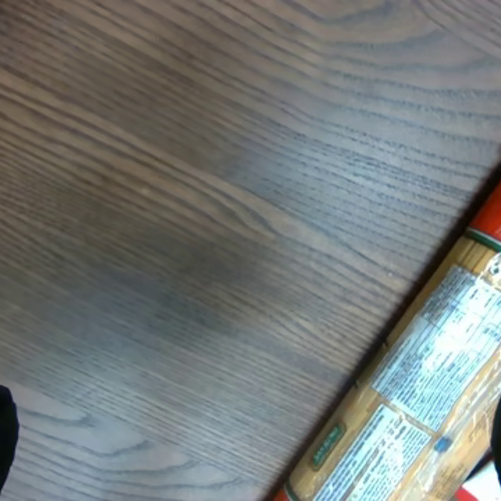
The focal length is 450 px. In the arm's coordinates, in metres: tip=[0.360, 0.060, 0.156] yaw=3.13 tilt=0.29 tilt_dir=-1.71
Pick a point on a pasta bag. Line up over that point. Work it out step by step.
Pasta bag: at (469, 347)
Where the gripper would land: (235, 264)
Gap right in the image ≈ 0.121 m
Gap up in the image ≈ -0.037 m
Image right, in the arm's axes = (cos(yaw), sin(yaw)) = (cos(3.13), sin(3.13)) = (-1.000, 0.012)
Image up, in the arm's axes = (-sin(yaw), cos(yaw)) = (-0.012, -1.000)
Move = gap right × image right + gap up × image up = 0.121 × (-1.000, 0.012) + (-0.037) × (-0.012, -1.000) = (-0.121, 0.038) m
New position = tip + move = (0.360, 0.060) + (-0.121, 0.038) = (0.239, 0.098) m
Length of the move = √((-0.121)² + 0.038²) = 0.127 m
Lined up to begin with (within 0.02 m)? 0.127 ≥ 0.02, so no
